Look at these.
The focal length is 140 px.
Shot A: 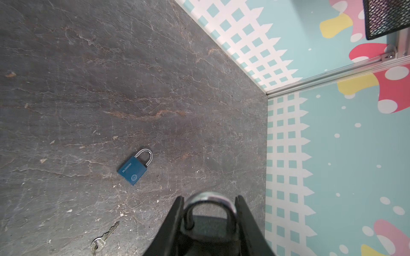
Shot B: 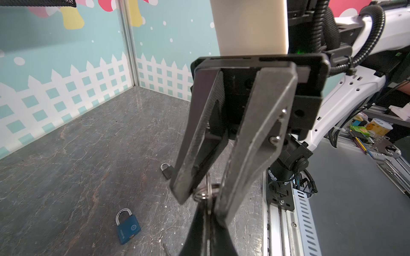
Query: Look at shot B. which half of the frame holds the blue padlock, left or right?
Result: left
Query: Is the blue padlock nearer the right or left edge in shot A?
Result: left
